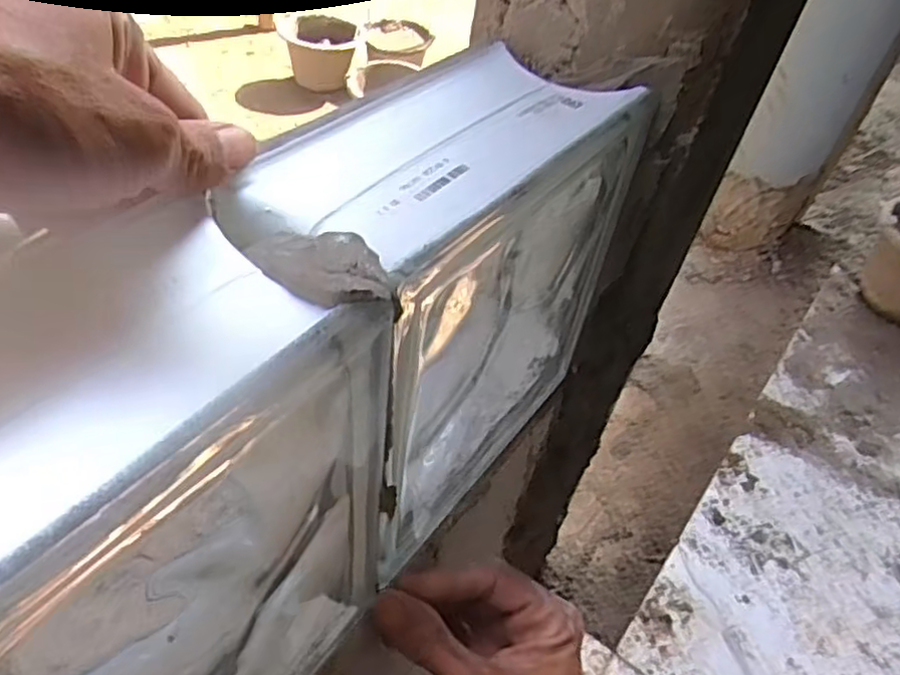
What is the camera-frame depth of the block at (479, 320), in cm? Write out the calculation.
Edges: (275, 252), (638, 86)
Physical span across the line of sight ≈ 19.1 cm
Span in the image = √((638 - 275)² + (252 - 86)²) = 399 px
Focal length ≈ 680 px
Distance from the camera = focal length · physical span / span in the image = 680 · 19.1 / 399 = 32.6 cm
